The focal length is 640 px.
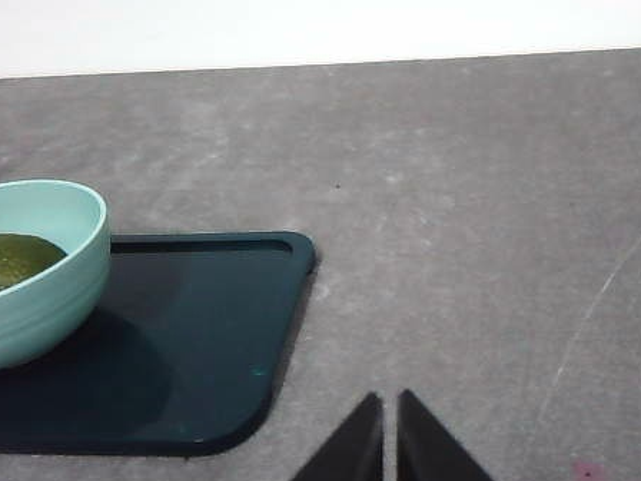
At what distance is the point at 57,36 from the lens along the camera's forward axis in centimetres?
73.5

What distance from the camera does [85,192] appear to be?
1.146 ft

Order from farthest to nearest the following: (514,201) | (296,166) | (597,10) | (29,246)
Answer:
(597,10)
(296,166)
(514,201)
(29,246)

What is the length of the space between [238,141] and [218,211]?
0.387 ft

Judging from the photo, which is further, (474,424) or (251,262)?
(251,262)

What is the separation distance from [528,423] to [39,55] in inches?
27.13

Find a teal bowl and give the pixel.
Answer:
[17,311]

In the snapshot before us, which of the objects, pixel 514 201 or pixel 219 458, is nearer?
pixel 219 458

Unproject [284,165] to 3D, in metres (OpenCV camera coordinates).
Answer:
(-0.027, -0.057, 0.495)

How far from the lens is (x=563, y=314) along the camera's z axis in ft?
1.008

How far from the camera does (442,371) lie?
28.7cm

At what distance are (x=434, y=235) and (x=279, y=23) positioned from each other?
1.277ft

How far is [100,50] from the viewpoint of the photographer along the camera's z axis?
0.736 meters

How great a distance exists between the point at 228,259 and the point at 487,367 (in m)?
0.170

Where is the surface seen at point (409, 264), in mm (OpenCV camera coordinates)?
(50, 13, 361)

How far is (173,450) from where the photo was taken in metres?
0.269

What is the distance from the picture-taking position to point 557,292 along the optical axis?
0.322 m

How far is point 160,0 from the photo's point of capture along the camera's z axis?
0.695m
